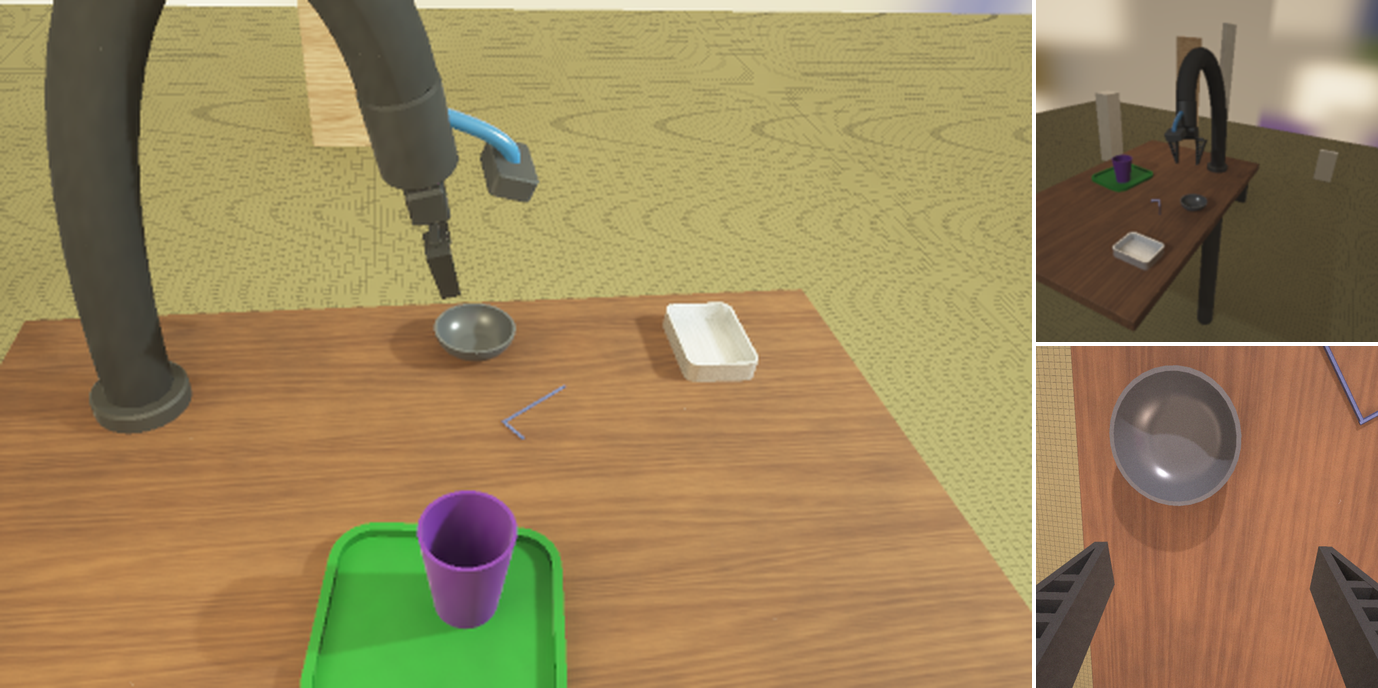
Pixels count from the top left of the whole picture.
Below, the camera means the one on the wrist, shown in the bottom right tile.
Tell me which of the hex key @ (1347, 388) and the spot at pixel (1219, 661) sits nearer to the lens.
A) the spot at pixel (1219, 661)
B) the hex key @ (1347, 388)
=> B)
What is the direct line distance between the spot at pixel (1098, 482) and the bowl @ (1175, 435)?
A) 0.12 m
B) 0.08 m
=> B)
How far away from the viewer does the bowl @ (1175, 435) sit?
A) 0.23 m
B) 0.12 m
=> A)
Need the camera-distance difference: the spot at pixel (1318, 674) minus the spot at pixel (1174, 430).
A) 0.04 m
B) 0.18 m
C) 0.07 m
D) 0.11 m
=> A)
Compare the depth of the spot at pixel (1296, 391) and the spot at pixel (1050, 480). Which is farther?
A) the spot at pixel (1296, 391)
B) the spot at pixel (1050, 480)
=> B)
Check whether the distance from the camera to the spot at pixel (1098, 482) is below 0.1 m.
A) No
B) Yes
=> A)
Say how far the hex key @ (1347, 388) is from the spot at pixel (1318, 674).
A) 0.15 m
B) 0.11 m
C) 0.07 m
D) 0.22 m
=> D)
